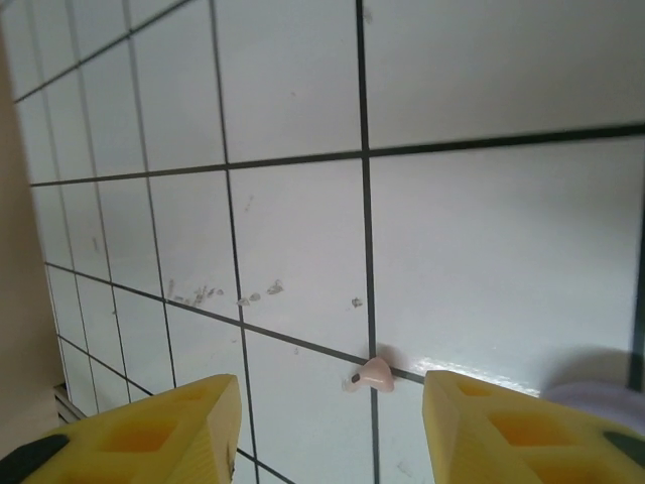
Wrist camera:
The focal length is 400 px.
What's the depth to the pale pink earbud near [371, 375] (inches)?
It's roughly 7 inches from the lens.
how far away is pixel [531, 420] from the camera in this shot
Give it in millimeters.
Pixel [531, 420] sits about 69 millimeters away.
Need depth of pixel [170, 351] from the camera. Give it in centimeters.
Estimated at 33 centimeters.
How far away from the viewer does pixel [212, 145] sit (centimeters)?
I'd say 24 centimeters.
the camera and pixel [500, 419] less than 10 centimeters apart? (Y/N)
Y.
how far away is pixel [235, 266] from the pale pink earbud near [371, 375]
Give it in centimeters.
Straight line: 11 centimeters.
